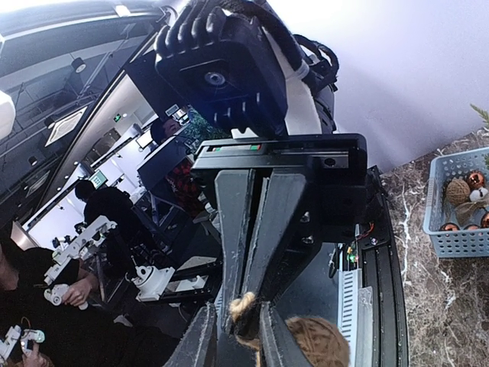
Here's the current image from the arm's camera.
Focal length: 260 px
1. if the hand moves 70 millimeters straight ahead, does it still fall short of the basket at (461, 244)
Yes.
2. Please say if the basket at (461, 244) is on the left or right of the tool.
Right.
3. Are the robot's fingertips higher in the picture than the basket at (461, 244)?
No.
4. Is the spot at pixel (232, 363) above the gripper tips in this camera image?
No.
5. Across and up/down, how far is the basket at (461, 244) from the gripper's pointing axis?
Right: 365 millimeters, then down: 137 millimeters.
